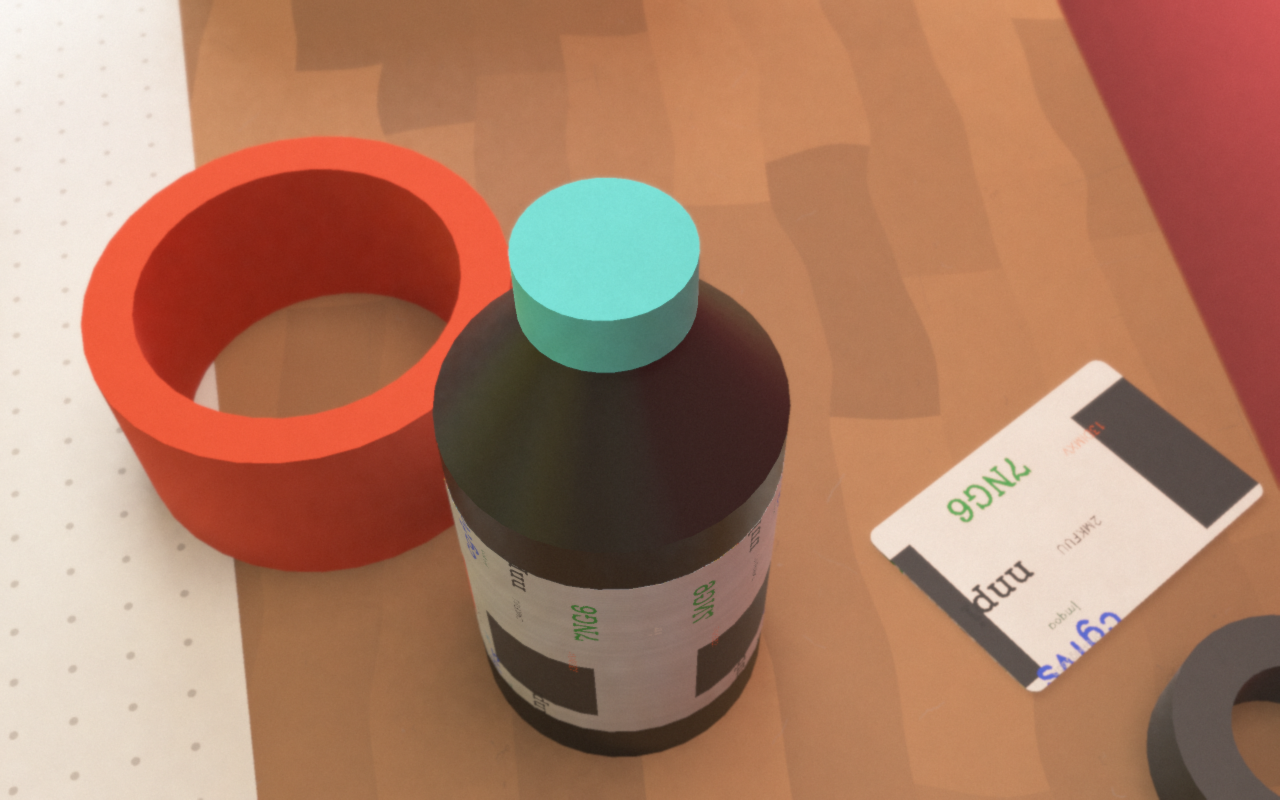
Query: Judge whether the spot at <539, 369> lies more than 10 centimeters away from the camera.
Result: yes
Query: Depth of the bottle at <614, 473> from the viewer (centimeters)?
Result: 22.6 centimeters
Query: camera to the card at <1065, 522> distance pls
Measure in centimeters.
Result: 33.7 centimeters
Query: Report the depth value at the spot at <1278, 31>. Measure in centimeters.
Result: 50.1 centimeters
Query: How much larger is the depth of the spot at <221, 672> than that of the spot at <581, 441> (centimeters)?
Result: 9.2 centimeters
